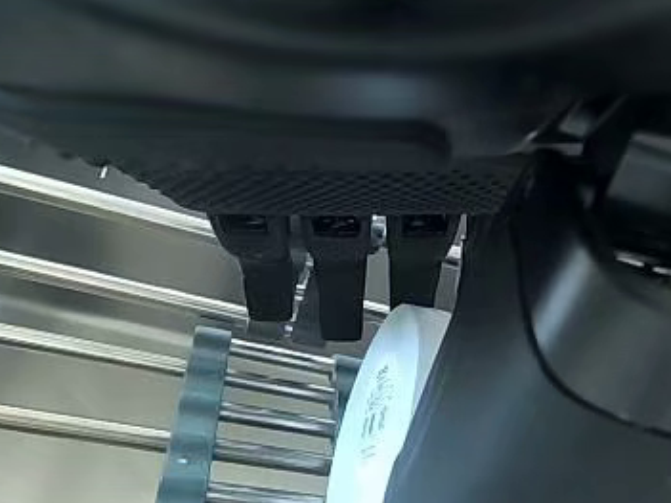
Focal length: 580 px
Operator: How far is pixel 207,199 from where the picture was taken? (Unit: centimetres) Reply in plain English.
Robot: The estimated depth of pixel 207,199 from the camera is 9.3 cm.
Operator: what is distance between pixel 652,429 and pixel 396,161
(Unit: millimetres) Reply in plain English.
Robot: Pixel 652,429 and pixel 396,161 sit about 37 mm from each other.
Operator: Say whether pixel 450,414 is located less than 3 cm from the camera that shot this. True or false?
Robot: false
